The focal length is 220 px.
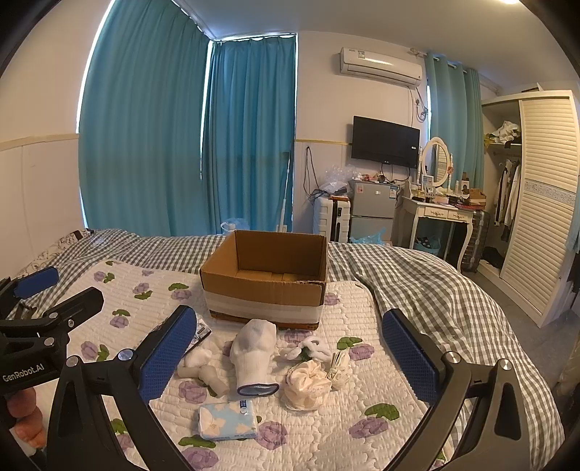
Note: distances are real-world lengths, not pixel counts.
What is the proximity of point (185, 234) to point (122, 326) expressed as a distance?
165.5cm

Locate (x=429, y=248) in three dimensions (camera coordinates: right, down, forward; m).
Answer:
(1.333, 0.054, 1.837)

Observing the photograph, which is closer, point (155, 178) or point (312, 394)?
point (312, 394)

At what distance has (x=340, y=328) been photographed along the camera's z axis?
0.399 meters

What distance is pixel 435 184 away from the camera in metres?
1.891

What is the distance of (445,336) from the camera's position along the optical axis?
11.67 inches

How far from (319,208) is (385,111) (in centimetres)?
125.4

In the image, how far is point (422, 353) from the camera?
0.218 ft

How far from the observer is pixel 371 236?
1.663 metres

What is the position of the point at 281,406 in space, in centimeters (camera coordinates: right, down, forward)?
(-1.1, 22.5, 24.8)

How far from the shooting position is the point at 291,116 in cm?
201.9

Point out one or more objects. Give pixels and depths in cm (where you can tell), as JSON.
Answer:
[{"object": "open cardboard box", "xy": [266, 281]}, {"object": "cream scrunchie", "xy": [308, 384], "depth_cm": 25.3}, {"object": "small white soft toy", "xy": [203, 368], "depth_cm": 27.7}, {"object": "grey checked bedspread", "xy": [435, 290], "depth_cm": 39.5}, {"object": "blue tissue pack", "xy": [228, 420], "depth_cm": 19.1}, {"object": "white sock", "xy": [254, 355], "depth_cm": 28.9}]

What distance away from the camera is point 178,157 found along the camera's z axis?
1.602 m

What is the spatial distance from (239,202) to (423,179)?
192.7cm

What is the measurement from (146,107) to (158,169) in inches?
18.93

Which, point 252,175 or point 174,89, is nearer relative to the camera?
point 174,89

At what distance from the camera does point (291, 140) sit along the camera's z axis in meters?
2.102

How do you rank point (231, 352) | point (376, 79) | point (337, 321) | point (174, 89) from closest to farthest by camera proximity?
1. point (231, 352)
2. point (337, 321)
3. point (174, 89)
4. point (376, 79)
